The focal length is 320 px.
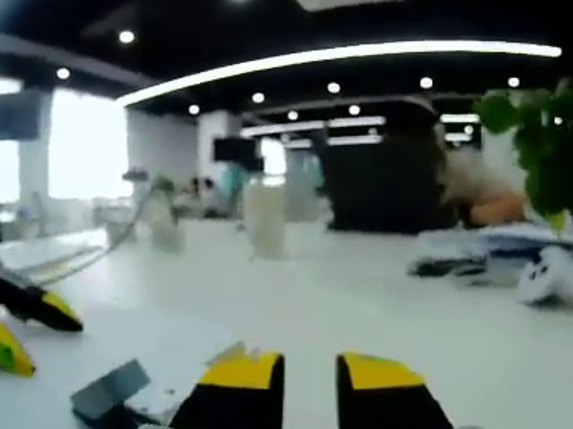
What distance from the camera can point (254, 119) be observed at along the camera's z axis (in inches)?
238.50

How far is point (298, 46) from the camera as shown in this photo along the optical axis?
13.948ft

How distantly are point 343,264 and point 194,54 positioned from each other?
4805mm

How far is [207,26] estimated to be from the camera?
355.7 centimetres

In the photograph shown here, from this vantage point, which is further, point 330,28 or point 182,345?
point 330,28

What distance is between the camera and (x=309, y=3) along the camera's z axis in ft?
8.892

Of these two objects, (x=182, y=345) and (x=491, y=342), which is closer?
(x=491, y=342)

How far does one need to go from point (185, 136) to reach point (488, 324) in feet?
22.569

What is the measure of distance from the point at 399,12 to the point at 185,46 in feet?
9.646

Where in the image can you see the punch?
(113, 399)

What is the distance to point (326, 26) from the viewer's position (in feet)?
11.972

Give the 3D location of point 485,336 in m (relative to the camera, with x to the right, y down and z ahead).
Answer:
(0.159, 0.100, 0.214)

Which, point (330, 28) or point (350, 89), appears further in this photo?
point (350, 89)

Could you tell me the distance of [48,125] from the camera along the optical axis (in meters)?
3.856

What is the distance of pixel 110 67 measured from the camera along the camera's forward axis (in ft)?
13.819

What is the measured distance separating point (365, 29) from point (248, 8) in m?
1.562

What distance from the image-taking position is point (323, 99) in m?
5.670

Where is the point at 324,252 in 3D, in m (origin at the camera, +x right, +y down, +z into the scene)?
(0.071, 0.071, 0.602)
